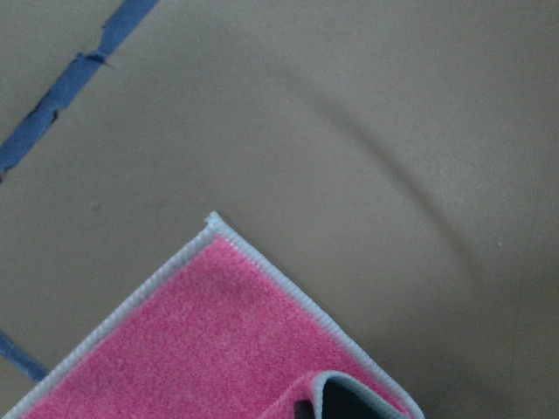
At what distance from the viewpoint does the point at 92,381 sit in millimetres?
187

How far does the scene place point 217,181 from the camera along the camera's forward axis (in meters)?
0.178

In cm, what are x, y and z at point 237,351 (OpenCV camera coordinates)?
(-2.0, 6.7, 18.8)

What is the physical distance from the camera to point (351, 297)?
18.7 cm

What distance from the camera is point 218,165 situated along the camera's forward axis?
0.177m

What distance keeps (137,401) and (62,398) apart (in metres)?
0.035

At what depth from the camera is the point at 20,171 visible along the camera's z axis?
0.574ft

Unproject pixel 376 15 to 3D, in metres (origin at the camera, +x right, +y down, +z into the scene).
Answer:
(0.040, -0.081, 0.169)

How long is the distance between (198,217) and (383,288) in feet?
0.297

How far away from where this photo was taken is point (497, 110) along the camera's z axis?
0.575 ft

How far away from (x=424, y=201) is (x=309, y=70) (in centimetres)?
7.6

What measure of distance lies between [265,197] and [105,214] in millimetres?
71

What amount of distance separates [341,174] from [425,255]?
54mm

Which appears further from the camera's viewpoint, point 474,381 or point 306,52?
point 474,381

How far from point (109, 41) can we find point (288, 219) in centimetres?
10.7

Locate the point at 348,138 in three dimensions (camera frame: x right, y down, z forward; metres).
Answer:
(0.029, -0.030, 0.176)

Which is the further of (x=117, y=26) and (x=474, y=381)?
(x=474, y=381)

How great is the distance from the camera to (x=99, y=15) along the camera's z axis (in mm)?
167

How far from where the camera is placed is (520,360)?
0.630ft

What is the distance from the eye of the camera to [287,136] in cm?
17.6
